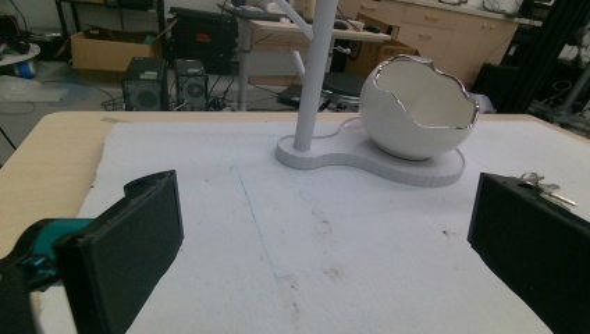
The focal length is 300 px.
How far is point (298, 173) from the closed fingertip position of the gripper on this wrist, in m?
0.223

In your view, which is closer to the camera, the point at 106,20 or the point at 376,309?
the point at 376,309

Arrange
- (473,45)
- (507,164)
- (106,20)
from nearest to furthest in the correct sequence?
(507,164)
(106,20)
(473,45)

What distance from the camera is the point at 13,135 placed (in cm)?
151.6

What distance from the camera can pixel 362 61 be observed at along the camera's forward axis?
257.6cm

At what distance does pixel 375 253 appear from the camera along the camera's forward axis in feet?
0.813

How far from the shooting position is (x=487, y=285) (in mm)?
236

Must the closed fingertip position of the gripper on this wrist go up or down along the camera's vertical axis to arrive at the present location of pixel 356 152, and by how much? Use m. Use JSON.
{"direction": "up", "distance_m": 0.025}

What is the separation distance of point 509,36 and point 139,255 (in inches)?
158.41

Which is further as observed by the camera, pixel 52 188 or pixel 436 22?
pixel 436 22

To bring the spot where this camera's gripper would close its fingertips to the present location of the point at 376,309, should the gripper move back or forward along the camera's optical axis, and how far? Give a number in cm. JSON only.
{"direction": "forward", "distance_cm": 9.1}

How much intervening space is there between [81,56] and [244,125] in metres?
2.384

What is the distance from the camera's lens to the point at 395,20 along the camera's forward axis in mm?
2755

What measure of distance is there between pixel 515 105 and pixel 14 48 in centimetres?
319.7

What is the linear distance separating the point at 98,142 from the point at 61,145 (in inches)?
1.44

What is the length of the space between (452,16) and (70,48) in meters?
3.432

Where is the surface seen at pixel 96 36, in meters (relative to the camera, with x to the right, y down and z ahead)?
(-1.550, -1.017, 2.338)

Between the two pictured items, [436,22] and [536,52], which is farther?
[436,22]

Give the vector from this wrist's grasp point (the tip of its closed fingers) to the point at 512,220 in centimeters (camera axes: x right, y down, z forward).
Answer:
(4.3, 0.5, -4.1)

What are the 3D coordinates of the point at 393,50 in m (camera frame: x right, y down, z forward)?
(0.794, -0.944, 2.443)

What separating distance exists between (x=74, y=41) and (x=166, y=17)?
77.9 cm

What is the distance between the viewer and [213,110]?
80.36 inches

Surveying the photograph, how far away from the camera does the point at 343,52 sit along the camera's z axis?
260.6cm

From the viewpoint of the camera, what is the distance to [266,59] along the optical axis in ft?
7.897

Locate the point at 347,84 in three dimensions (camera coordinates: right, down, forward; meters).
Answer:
(0.242, -0.387, 1.410)

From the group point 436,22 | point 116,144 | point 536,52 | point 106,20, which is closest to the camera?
point 116,144

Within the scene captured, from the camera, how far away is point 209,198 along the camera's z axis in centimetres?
27.9
